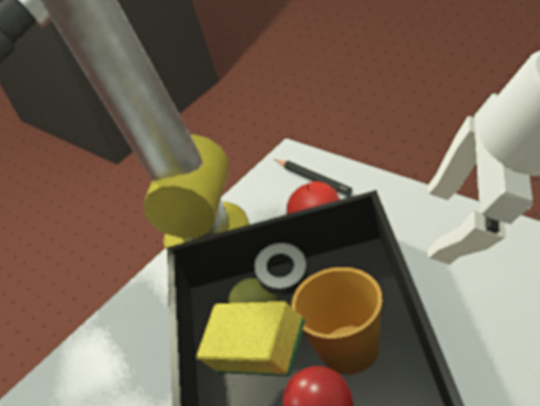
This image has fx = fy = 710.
Between the cup at x=338, y=314 and the marker at x=316, y=176, the lens is nearest to the cup.
The range from the camera to pixel x=200, y=199 is eighty-two centimetres.
The range from the camera to pixel x=80, y=120 is two hundred twenty-two centimetres.
The camera is separated from pixel x=327, y=373 by sixty-five centimetres.
Of pixel x=516, y=170 and pixel x=333, y=220, the more remote from the camera is pixel x=333, y=220.
The camera's distance to pixel x=282, y=111 comes out to two hundred twenty-five centimetres.
Relative to the camera, pixel x=230, y=281 sits at a depth of eighty-nine centimetres.
